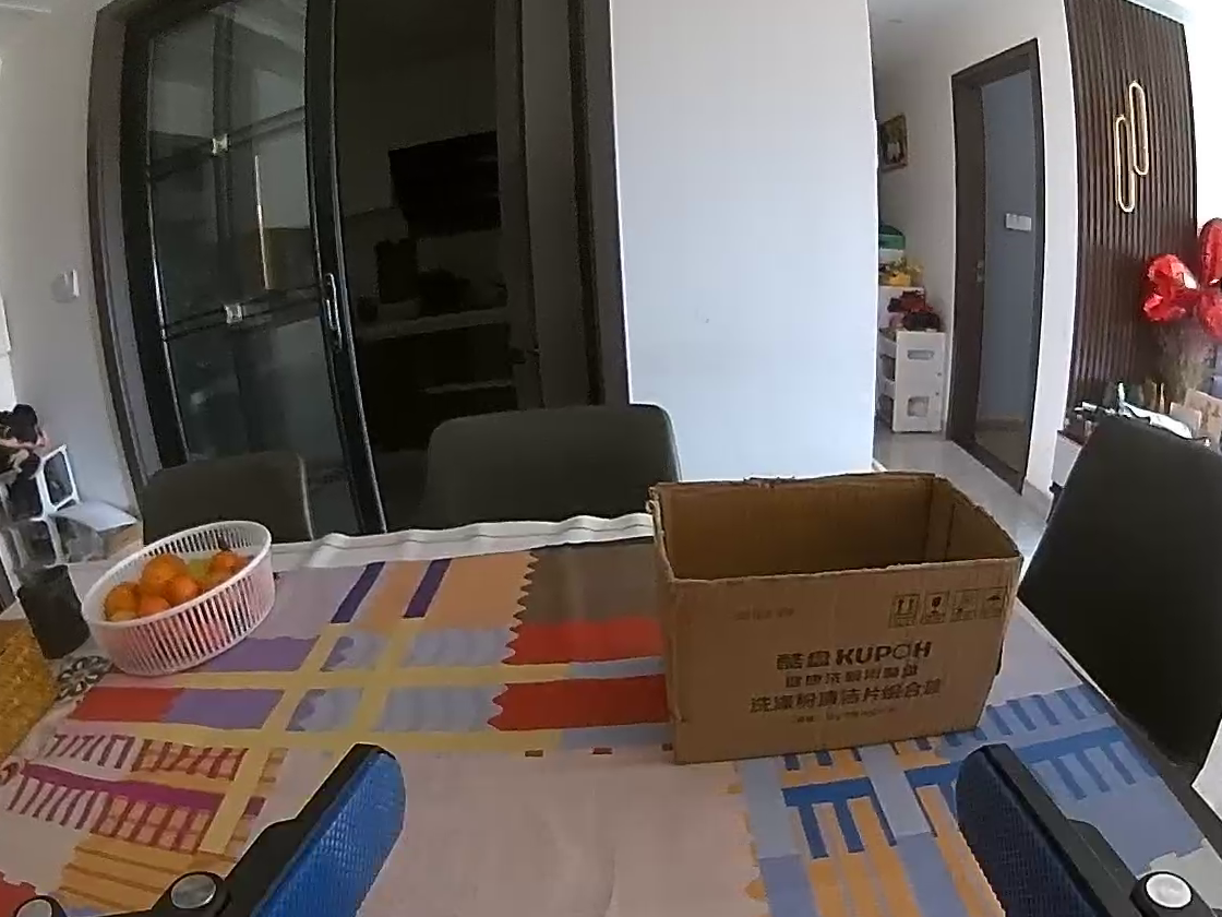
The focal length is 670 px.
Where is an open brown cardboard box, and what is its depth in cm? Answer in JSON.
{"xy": [830, 626], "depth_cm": 40.0}
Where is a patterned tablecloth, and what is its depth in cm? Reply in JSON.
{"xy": [525, 866], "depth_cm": 37.5}
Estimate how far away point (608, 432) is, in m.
0.95
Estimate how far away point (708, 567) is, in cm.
54.1
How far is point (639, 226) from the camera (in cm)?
137.6
